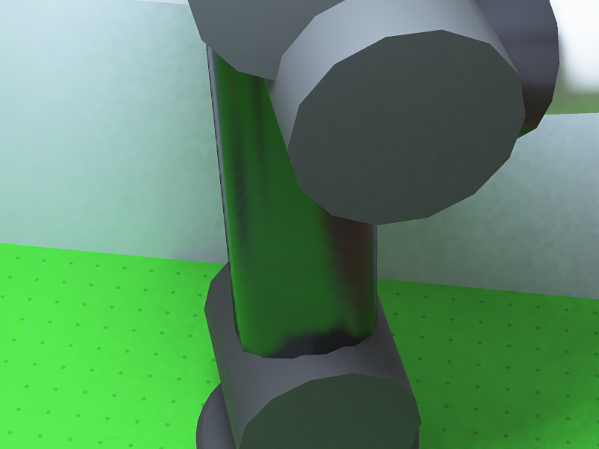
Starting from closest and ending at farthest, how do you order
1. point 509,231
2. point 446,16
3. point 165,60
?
point 446,16
point 165,60
point 509,231

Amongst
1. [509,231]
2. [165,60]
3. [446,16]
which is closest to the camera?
[446,16]

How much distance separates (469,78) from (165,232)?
1.457 feet

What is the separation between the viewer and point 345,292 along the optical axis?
0.716 metres

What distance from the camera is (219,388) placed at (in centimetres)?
86.2

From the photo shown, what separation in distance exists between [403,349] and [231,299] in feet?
0.594

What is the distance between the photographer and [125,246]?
3.260 feet

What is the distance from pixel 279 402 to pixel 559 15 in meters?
0.246

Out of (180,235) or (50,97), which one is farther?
(180,235)

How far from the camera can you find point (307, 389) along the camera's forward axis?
0.730 metres

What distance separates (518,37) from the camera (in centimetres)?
60.6

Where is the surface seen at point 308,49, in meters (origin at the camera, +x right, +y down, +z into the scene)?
(0.004, -0.070, 0.570)

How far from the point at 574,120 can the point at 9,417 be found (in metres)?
0.398

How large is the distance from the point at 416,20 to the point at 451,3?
0.086 feet

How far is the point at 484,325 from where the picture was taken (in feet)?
3.119

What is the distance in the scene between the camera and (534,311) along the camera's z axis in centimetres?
96.0

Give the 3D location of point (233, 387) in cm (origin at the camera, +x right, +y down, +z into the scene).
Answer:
(-3.6, 8.8, 76.5)

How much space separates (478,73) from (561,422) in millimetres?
380

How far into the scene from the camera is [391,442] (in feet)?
2.545

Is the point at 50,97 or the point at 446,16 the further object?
the point at 50,97

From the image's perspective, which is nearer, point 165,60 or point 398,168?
point 398,168

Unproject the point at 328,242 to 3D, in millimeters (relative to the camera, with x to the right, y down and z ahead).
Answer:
(14, 9, 686)

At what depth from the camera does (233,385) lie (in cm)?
76.3
